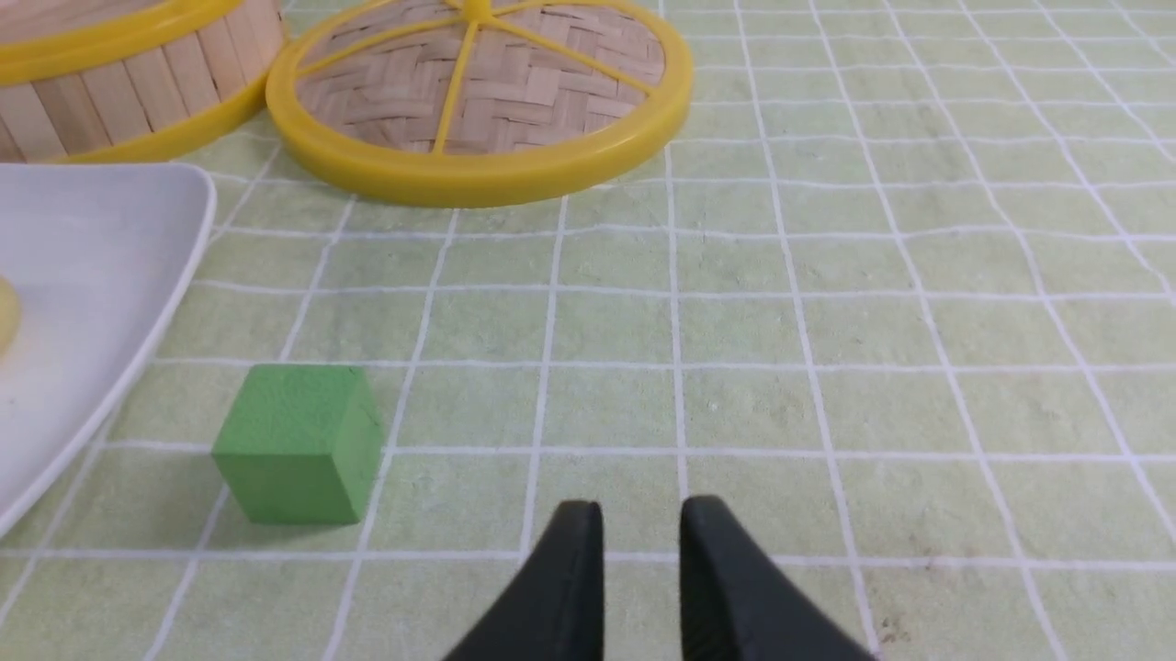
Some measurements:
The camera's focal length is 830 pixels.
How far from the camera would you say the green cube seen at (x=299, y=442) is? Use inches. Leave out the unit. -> 9.4
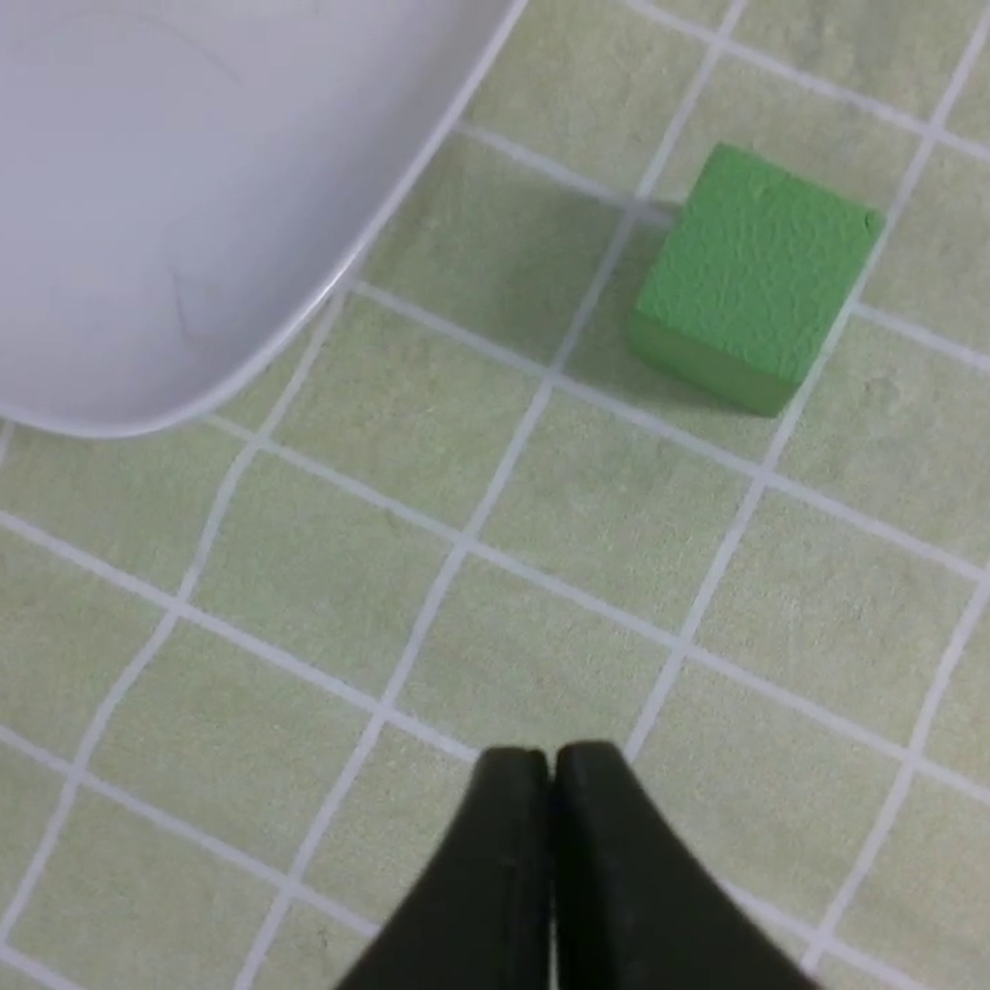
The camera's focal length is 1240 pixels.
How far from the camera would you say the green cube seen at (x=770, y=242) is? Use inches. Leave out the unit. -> 9.0
